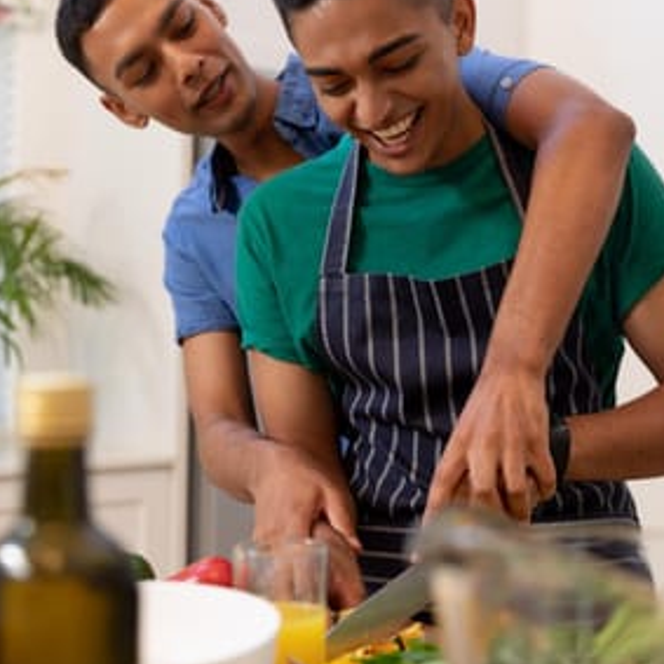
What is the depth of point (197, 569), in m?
1.083
